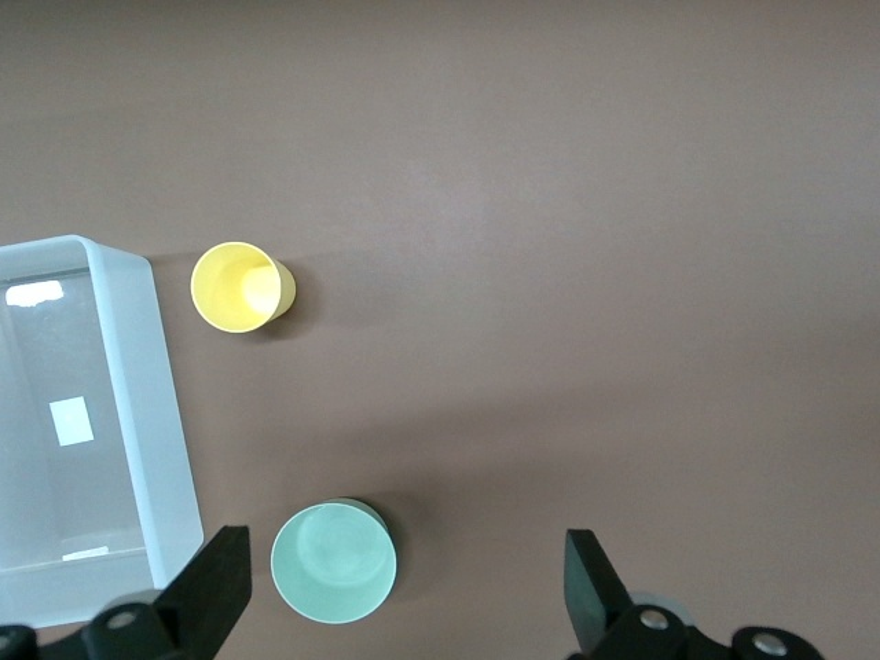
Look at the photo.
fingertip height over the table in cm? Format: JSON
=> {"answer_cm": 36.5}
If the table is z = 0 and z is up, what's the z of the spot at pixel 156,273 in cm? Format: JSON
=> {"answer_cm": 0.0}
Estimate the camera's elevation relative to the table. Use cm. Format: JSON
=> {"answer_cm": 52.1}
